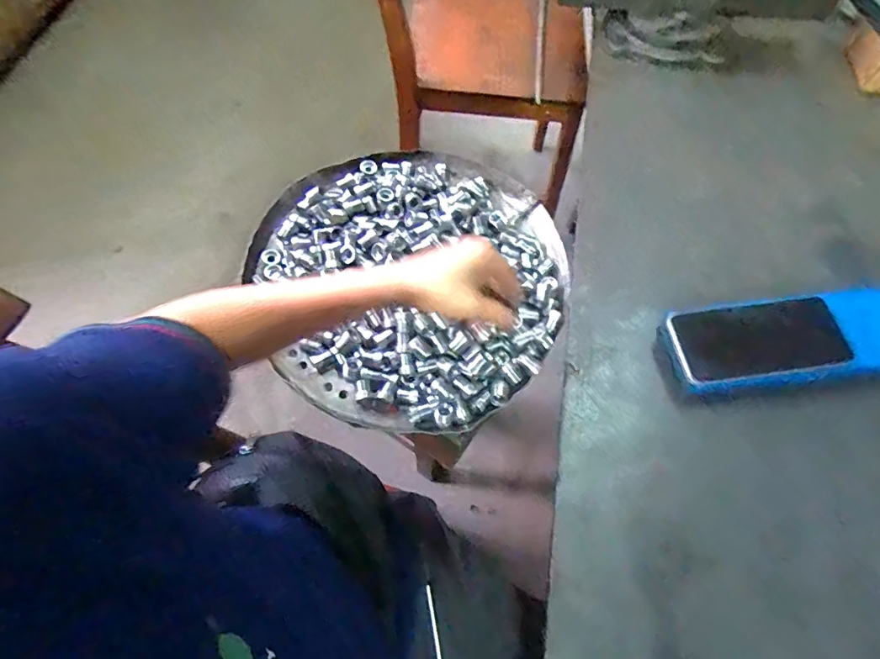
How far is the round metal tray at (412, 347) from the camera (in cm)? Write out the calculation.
Endpoints: (241, 281), (570, 281)
Real size ≈ 40.3 cm
Size in the image = 570 − 241 = 329 px
Focal length ≈ 480 px
Distance = focal length × real size / size in the image = 480 × 40.3 / 329 = 58.8 cm
